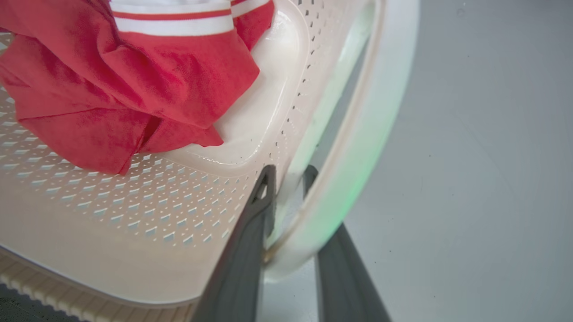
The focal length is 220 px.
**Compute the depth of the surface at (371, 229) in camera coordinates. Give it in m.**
Somewhere near 0.255 metres.

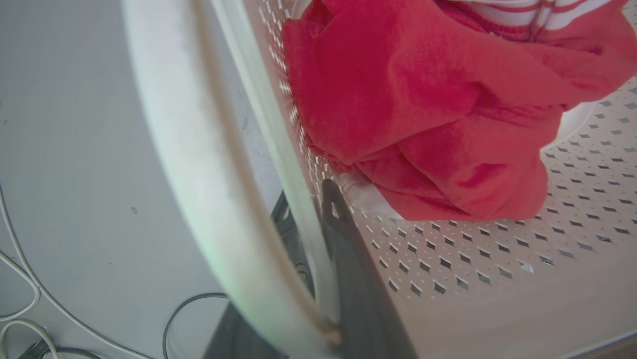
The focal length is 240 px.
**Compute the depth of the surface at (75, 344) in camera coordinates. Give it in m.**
Somewhere near 0.429 metres.

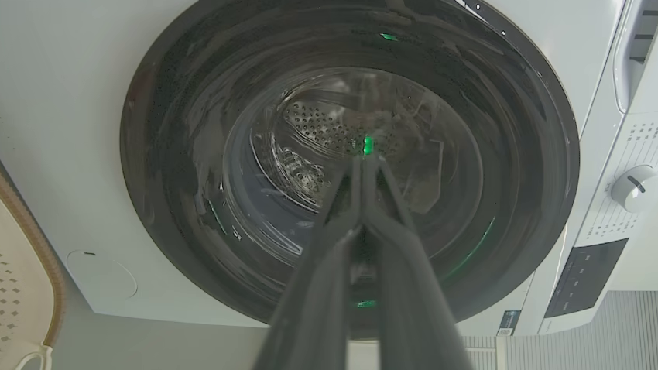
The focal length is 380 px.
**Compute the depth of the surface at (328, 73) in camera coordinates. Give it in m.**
Somewhere near 0.382 metres.

